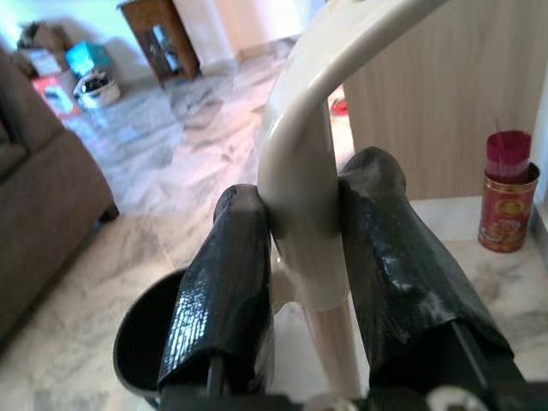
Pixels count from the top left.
camera depth of pixel (530,66) - 81.9 cm
camera depth of pixel (514,200) - 80.2 cm
camera depth of pixel (414,148) - 100.3 cm
camera depth of pixel (282,134) - 7.4 cm
camera depth of pixel (421,43) - 83.2 cm
camera depth of pixel (323,92) - 6.7 cm
camera depth of pixel (294,181) - 8.3 cm
